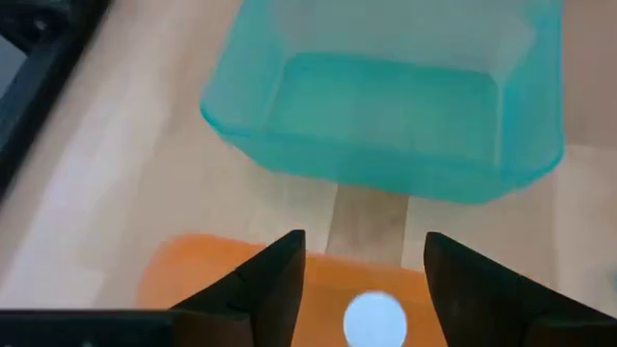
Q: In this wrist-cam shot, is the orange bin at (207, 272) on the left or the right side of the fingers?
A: Relative to the end effector, the orange bin at (207, 272) falls on the left.
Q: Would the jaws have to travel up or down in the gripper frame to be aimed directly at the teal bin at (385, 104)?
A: In the gripper frame, pointing straight at the teal bin at (385, 104) requires the gripper to move up.
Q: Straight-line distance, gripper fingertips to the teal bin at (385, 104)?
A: The distance separating the teal bin at (385, 104) from the fingertips is 6.6 in.
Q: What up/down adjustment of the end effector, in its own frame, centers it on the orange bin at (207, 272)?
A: In the tool frame, the vertical correction needed to align with the orange bin at (207, 272) is 1.6 in down.
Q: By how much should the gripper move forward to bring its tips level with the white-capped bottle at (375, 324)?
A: The forward offset of the white-capped bottle at (375, 324) from the gripper's fingertips along the gripper's pointing direction is 0.6 in.
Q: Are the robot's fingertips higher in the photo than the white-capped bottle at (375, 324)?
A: Yes.
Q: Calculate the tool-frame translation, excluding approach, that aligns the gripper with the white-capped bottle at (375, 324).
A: The in-plane displacement from the gripper axis to the white-capped bottle at (375, 324) amounts to 0.2 in right and 1.8 in down.
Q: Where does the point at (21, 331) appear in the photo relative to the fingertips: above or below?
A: The point at (21, 331) appears below the fingertips in the photo.
